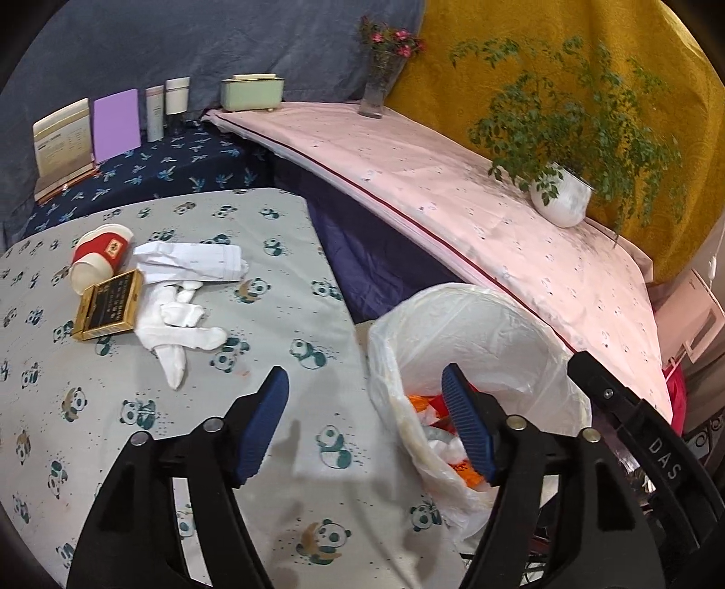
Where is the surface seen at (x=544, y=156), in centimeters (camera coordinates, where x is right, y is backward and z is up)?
(42.0, -49.1, 32.0)

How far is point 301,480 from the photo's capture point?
0.496 feet

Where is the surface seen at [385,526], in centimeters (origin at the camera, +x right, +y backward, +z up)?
(1.5, -13.7, -15.4)

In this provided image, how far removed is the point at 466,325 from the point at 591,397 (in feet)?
0.778

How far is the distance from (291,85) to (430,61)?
1.746ft

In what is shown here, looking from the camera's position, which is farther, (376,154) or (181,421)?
(376,154)

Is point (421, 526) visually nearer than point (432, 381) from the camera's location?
Yes

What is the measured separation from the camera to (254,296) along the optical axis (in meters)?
0.253

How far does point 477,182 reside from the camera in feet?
1.879

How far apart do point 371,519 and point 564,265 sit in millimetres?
486

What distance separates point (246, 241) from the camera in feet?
0.994

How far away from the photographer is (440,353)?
0.378 metres

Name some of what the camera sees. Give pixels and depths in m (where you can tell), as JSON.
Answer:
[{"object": "pale green box", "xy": [252, 92], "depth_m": 0.619}, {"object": "purple card", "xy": [116, 123]}, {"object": "white potted plant", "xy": [562, 200], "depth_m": 0.493}, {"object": "grey panda-print cloth", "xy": [215, 396], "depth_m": 0.177}, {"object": "pink sheet", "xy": [453, 204]}]

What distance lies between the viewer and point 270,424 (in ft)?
0.291

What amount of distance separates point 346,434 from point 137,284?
0.697ft

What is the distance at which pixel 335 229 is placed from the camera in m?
0.700

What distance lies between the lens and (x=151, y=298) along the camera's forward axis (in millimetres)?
197

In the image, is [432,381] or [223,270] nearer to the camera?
[223,270]
